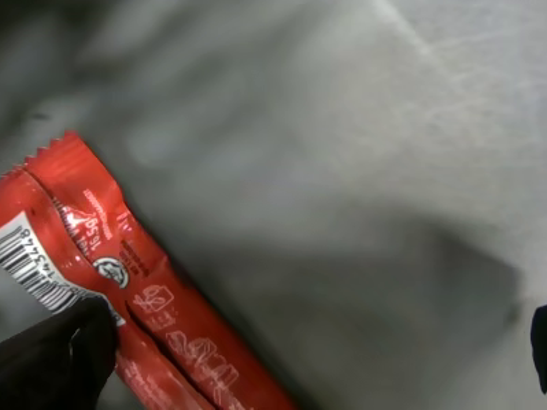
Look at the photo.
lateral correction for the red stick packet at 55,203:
Left.
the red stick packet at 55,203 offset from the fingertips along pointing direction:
0.011 m.
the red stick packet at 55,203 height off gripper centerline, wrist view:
Up 0.022 m.
